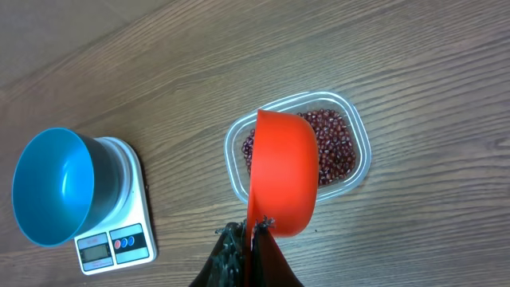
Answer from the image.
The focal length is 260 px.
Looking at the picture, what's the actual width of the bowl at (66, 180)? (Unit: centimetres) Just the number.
16.9
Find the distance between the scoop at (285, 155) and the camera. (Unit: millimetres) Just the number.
105
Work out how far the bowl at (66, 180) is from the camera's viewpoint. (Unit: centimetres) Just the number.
43.7
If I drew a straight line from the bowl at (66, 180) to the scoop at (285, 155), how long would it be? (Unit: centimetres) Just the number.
47.3
